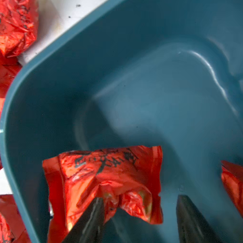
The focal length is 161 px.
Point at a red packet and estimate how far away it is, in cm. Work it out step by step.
Location: (108, 179)
Opposite edges: (50, 202), (159, 193)
Size in the image = √((159 - 50)² + (202 - 193)²) = 109 px
True size ≈ 7.2 cm
Depth = focal length · true size / size in the image = 161 · 7.2 / 109 = 10.6 cm
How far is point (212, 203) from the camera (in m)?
0.134
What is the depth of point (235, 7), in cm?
8.1
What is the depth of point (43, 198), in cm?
10.8
